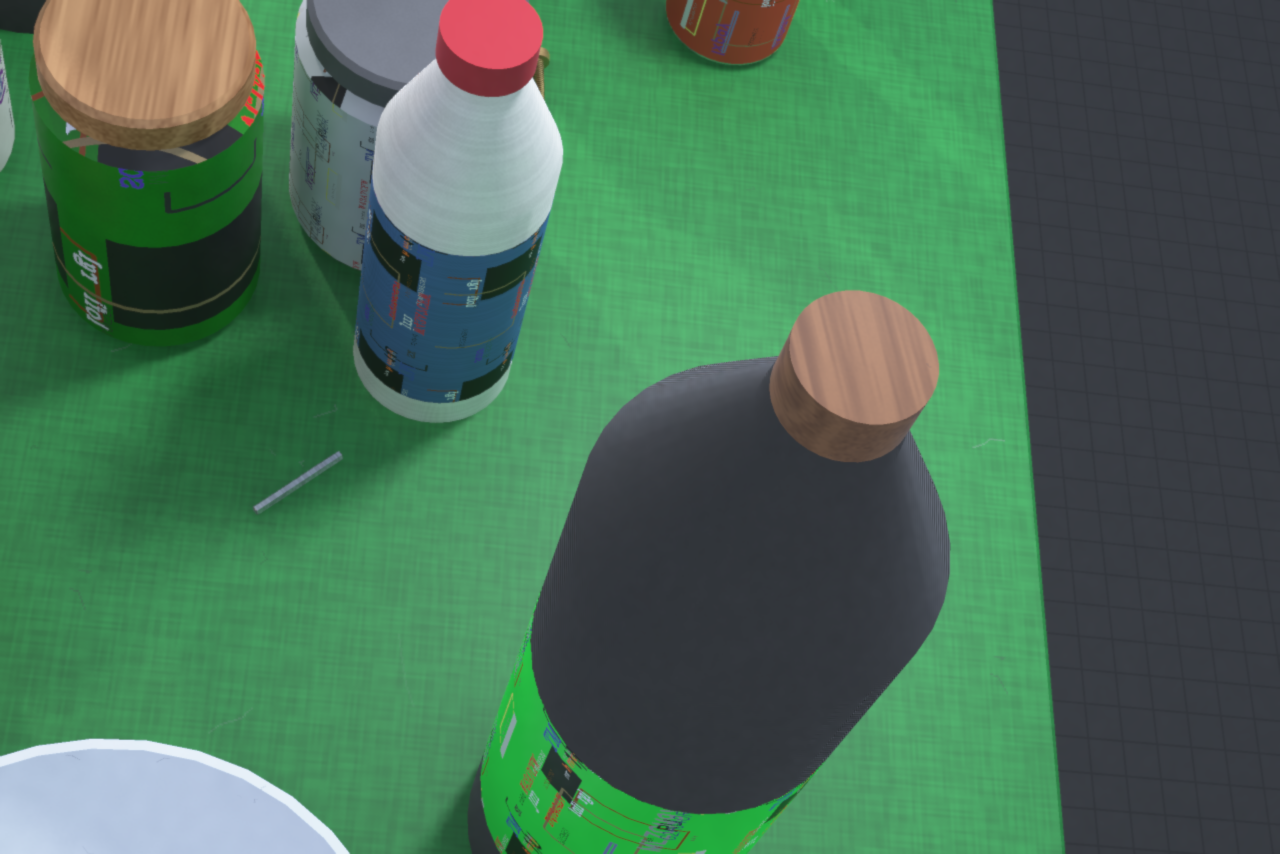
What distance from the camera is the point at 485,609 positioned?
66.6 centimetres

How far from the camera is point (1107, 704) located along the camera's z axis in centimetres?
172.4

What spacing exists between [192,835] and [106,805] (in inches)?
1.08

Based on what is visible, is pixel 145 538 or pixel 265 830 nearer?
pixel 265 830

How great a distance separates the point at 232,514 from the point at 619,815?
9.02 inches

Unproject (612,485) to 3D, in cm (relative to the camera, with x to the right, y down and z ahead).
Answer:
(-0.6, 1.3, 42.2)

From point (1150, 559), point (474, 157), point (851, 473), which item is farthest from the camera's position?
point (1150, 559)

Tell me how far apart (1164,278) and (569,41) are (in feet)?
4.288

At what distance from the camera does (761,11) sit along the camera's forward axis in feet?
2.524

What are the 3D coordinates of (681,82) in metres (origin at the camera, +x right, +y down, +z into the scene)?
(0.017, -0.143, 0.794)

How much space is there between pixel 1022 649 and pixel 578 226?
0.235 m

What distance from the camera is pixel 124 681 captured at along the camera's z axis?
630 mm

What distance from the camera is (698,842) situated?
1.661 ft

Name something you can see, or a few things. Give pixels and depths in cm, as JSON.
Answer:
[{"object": "bottle", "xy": [724, 596], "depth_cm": 40.2}]

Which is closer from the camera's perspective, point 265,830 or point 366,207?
point 265,830

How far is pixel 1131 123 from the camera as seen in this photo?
206.1 cm

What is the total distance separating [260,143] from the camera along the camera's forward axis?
2.067 ft

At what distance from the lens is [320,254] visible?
0.722 meters
